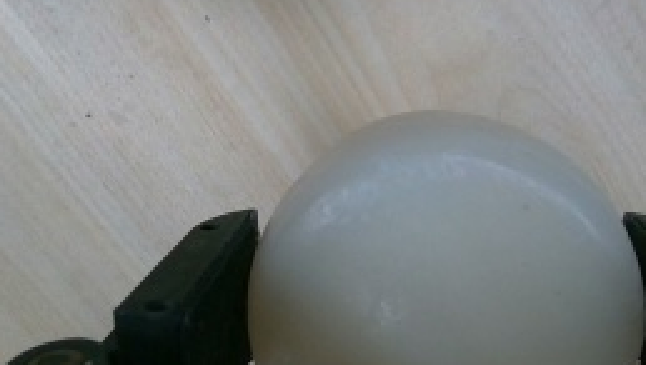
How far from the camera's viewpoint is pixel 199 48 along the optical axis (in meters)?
0.157

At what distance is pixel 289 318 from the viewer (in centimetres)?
8.1

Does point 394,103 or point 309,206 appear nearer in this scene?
point 309,206

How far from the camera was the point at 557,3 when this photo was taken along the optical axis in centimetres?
15.1

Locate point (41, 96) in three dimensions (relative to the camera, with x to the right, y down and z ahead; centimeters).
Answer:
(-7.6, -2.3, 16.1)

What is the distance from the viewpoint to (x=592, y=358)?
0.244 feet

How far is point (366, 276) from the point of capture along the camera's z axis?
0.250ft

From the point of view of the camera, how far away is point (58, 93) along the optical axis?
0.160 metres

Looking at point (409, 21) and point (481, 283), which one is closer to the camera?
point (481, 283)

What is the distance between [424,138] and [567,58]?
0.098 m

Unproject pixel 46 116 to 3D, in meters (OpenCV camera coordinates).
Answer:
(-0.076, -0.018, 0.161)

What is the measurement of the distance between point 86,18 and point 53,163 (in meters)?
0.041

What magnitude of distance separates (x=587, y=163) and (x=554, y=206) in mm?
98

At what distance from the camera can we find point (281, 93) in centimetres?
15.8

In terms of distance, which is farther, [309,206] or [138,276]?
[138,276]

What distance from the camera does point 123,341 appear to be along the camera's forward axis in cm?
6.8

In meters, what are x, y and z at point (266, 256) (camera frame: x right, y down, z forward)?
(-0.008, 0.011, 0.083)

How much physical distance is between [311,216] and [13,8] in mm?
123

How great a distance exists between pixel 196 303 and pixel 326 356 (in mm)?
22

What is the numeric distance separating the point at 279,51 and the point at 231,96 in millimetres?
18

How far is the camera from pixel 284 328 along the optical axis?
8.1 centimetres
